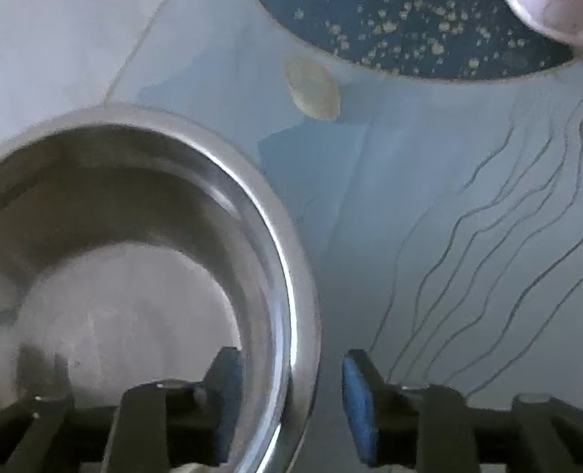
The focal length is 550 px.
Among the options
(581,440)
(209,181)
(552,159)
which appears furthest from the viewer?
(552,159)

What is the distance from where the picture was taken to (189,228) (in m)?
0.193

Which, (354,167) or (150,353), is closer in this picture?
(150,353)

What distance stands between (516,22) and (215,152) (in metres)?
0.191

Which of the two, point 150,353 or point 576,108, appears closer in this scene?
point 150,353

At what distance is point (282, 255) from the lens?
157 mm

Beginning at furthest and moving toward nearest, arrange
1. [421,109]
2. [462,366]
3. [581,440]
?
1. [421,109]
2. [462,366]
3. [581,440]

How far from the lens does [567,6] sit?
19.9 centimetres

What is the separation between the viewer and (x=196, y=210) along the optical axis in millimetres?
190

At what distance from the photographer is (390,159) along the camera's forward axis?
243 millimetres

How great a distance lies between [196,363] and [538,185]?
0.163m

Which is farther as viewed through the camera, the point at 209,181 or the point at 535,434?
the point at 209,181

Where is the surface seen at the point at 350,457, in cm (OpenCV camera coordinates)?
(2.2, 8.5, 19.9)

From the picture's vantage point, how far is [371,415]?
96mm

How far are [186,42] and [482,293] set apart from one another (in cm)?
20.5

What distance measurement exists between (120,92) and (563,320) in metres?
0.249

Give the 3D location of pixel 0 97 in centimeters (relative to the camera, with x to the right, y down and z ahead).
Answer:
(-18.4, -8.8, 30.5)

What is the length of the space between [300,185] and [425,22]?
0.116 meters

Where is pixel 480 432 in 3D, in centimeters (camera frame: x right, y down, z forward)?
(3.2, 3.3, 8.5)

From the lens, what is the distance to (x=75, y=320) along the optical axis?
0.200 meters

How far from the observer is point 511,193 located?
22.8 cm

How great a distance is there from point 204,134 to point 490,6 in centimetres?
18.9

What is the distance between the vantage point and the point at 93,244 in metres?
0.204
